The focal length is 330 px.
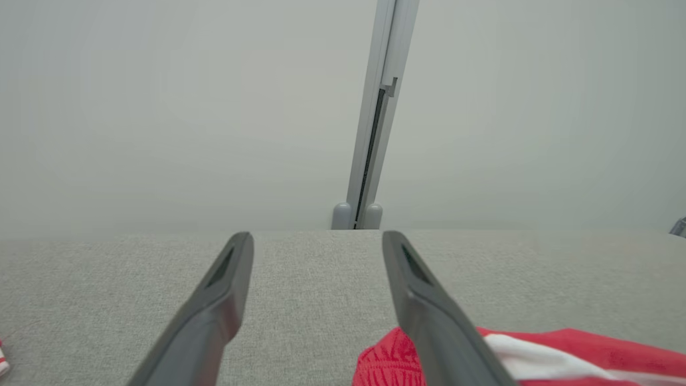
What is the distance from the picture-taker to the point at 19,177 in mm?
553

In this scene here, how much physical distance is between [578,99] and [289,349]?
787 mm

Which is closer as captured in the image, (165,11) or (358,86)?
(165,11)

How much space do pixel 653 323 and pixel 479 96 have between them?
1.591ft

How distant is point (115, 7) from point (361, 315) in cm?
56.7

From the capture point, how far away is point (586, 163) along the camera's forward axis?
0.80 metres

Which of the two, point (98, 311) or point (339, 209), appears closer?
point (98, 311)

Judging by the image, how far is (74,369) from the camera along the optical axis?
18.7cm

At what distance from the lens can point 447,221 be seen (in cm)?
79.9

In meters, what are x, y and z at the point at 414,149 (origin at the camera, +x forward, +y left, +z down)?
(0.698, -0.149, -0.091)

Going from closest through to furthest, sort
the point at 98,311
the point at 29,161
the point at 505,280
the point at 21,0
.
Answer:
the point at 98,311 < the point at 505,280 < the point at 21,0 < the point at 29,161

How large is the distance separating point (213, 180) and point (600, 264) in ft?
2.05

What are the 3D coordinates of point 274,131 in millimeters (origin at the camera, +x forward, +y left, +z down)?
(621, 129, -115)

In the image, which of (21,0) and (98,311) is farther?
(21,0)

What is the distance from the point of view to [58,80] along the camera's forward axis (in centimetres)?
50.5

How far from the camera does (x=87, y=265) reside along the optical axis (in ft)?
0.94

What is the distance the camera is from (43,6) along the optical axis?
0.46 meters

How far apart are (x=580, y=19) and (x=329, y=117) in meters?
0.50

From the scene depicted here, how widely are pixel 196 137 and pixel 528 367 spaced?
23.71 inches

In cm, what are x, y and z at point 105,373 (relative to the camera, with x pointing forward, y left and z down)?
(18.7, 15.1, 11.4)

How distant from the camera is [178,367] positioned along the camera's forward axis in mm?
58

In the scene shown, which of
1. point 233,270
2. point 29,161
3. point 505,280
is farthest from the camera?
point 29,161

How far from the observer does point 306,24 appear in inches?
21.74
